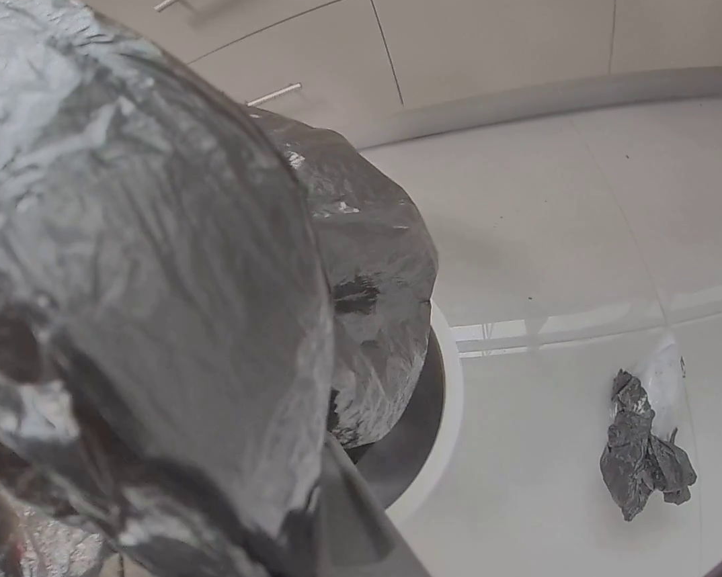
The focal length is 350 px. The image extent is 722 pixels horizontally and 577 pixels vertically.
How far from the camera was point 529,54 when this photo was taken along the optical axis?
46.9 cm

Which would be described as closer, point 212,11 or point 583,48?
point 212,11

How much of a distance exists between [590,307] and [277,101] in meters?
0.596

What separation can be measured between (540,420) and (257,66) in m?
0.663

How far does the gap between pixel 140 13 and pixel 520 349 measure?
761 mm

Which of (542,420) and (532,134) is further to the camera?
(532,134)

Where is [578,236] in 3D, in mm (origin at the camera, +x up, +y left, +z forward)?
(71, -336, 499)

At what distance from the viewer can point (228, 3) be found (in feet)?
1.275

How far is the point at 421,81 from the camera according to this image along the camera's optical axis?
0.526 m

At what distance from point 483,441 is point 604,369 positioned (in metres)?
0.179

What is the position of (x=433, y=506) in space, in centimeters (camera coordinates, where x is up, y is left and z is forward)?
(-26.0, -9.4, 38.9)

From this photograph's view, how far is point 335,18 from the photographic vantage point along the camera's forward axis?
0.428 metres

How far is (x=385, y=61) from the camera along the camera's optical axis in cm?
49.3

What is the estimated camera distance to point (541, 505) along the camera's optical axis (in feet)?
1.171

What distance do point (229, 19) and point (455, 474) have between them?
709 mm

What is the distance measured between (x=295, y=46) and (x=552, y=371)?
1.961ft

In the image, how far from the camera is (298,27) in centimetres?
43.7

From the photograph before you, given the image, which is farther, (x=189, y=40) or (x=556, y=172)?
(x=556, y=172)

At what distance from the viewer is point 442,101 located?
1.835 feet

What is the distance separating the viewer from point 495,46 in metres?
0.463

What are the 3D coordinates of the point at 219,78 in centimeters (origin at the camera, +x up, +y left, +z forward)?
(36.8, 23.9, 50.8)
